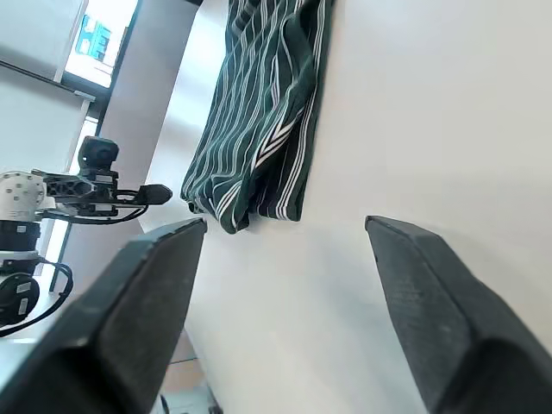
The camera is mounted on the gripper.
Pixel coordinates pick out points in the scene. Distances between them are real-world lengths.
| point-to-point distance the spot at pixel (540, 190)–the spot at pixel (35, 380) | 12.9 cm. |
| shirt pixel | (260, 147) |
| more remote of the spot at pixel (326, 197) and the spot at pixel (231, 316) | The spot at pixel (231, 316). |
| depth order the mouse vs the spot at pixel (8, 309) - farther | Can't see any mouse. |
